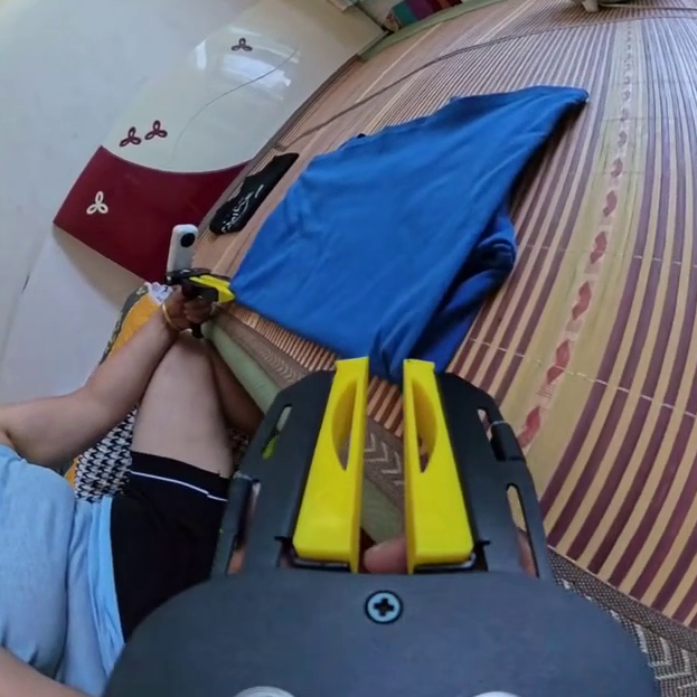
Operator: Distance of point (114, 292) from the lens?
Robot: 1327 millimeters.
Operator: If you measured from the camera, would point (102, 319) or point (271, 508) be closer?
Robot: Point (271, 508).
Operator: Which is farther out, point (525, 238) or point (633, 286)?
Robot: Point (525, 238).
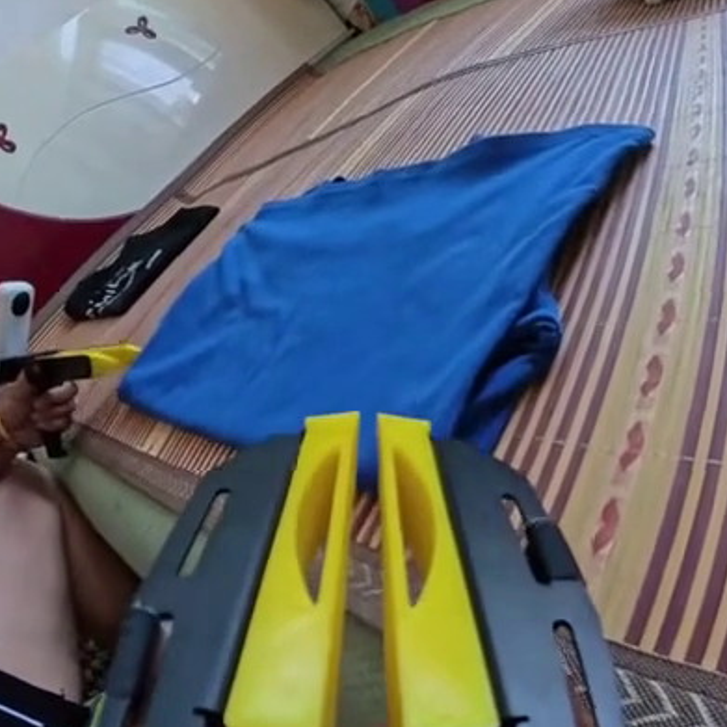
Operator: Distance of point (97, 238) from the lens?
Robot: 1530 millimeters.
Operator: If you measured from the camera, would point (553, 452) or point (307, 231) be closer?
Robot: Point (553, 452).
Operator: Which is farther out, point (136, 413) or point (545, 698)?
Robot: Point (136, 413).
